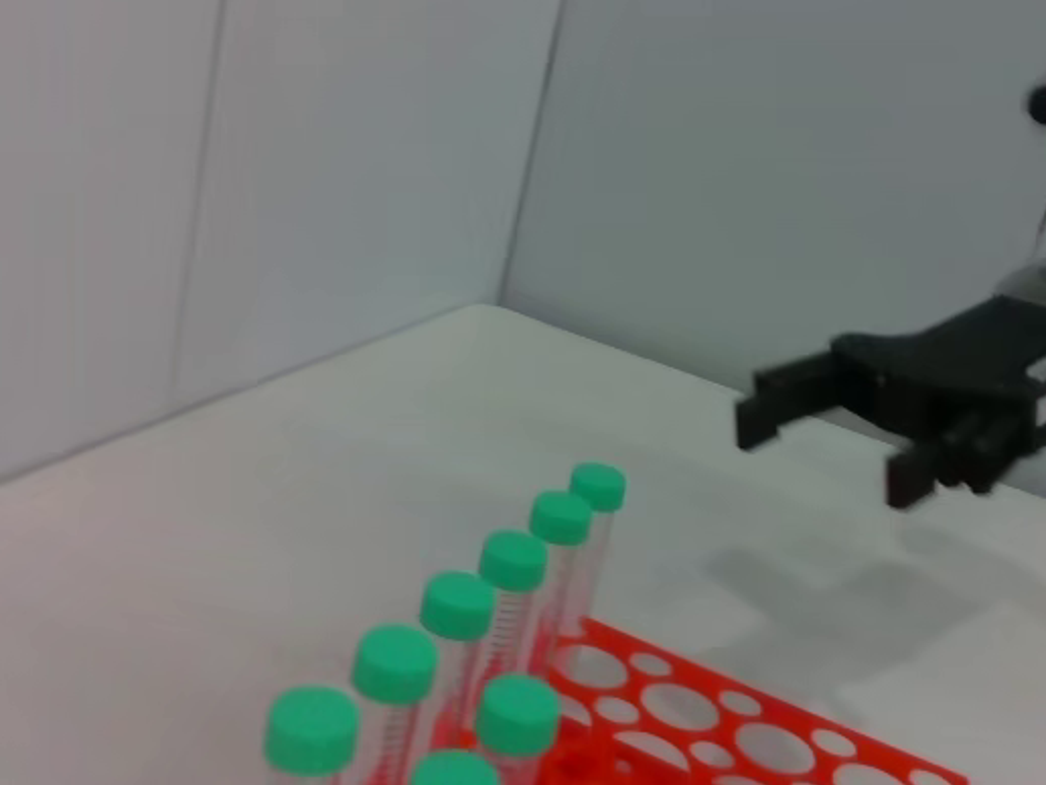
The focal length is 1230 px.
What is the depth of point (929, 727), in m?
0.569
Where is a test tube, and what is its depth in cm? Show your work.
Pixel: (311, 731)
Opposite edges: (269, 763), (345, 767)
Size in pixels = √((345 - 269)² + (767 - 763)²) = 76 px
Actual size ≈ 1.7 cm
Depth = focal length × actual size / size in pixels = 1230 × 1.7 / 76 = 27.5 cm
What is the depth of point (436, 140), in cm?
84.7
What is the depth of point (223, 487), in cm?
61.1
